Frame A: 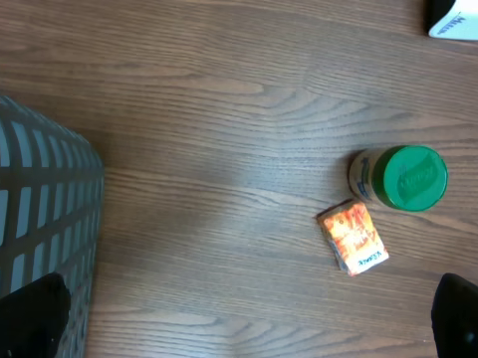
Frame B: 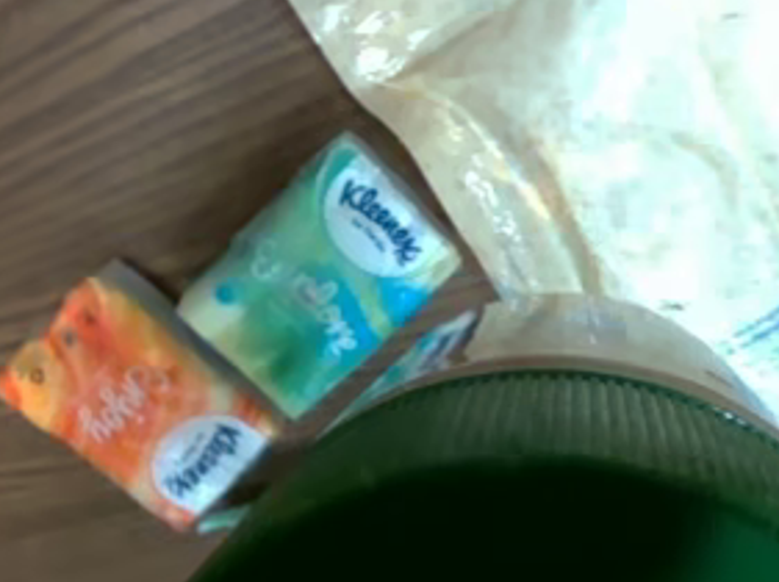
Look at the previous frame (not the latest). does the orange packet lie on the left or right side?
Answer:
right
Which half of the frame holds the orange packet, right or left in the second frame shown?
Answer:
left
